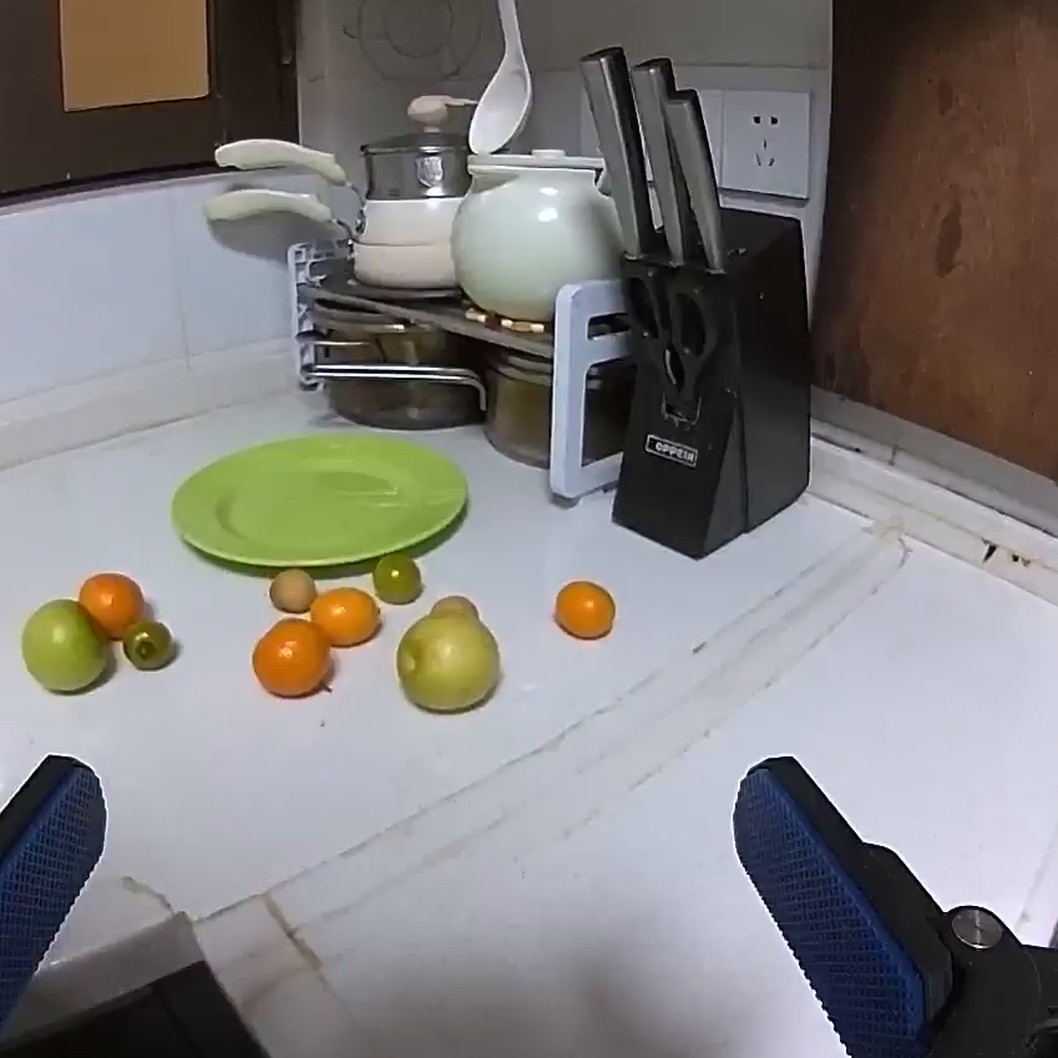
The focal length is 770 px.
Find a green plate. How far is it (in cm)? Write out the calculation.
Position in the image: (315, 499)
Edges: (172, 513), (466, 489)
Span in the image = √((466 − 172)² + (513 − 489)²) = 295 px
Actual span ≈ 22.0 cm
Distance from the camera = focal length × actual span ÷ span in the image = 770 × 22.0 ÷ 295 = 57.4 cm
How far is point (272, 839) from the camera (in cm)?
30.8
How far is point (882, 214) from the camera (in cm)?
45.5
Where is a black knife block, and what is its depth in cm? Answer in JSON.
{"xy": [717, 447], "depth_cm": 47.8}
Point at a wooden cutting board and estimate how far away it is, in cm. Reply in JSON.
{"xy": [1001, 99], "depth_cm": 34.5}
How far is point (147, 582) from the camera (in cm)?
49.6
